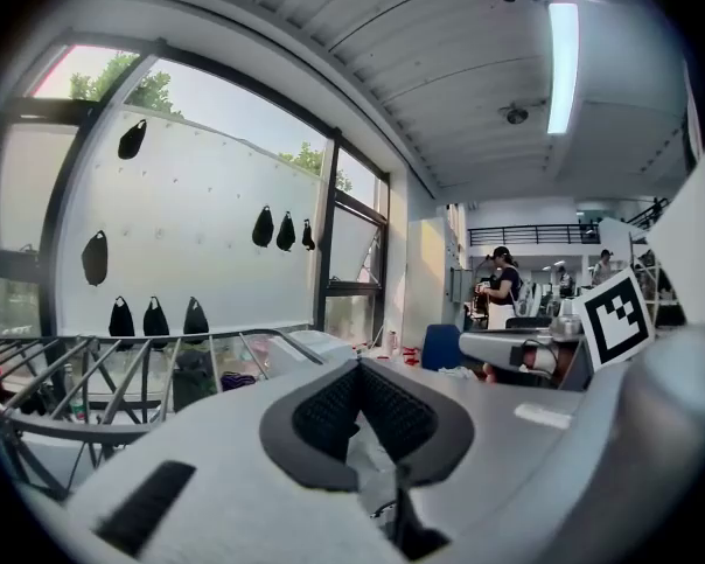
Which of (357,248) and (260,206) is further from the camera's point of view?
(357,248)

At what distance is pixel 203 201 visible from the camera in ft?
2.52

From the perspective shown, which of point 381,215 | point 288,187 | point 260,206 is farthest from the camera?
point 381,215

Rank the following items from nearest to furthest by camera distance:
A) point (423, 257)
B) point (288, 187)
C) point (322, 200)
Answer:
point (288, 187), point (322, 200), point (423, 257)

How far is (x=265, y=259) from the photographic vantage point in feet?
3.60

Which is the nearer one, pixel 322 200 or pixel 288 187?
pixel 288 187

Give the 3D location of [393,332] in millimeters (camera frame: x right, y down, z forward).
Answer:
(426, 521, 1759)

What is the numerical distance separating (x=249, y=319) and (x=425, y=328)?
157.5 centimetres

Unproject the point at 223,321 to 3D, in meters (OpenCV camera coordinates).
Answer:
(-0.768, 0.244, 0.907)

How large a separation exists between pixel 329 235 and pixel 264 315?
788 mm

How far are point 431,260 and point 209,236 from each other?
184.4cm

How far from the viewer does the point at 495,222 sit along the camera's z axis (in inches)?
214.11

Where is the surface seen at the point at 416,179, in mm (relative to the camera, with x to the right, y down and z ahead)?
(891, -1432, 2154)

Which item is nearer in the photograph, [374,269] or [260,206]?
[260,206]

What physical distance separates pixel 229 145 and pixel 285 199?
535mm

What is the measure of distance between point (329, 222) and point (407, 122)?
1.50 meters

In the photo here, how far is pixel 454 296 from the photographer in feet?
6.37

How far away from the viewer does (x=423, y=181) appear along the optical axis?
2316mm

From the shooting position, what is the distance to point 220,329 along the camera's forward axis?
2.913 ft

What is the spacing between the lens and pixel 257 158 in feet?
3.16

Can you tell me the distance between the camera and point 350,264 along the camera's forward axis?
5.803 ft

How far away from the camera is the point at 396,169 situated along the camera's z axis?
6.469ft

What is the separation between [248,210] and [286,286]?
57.9cm
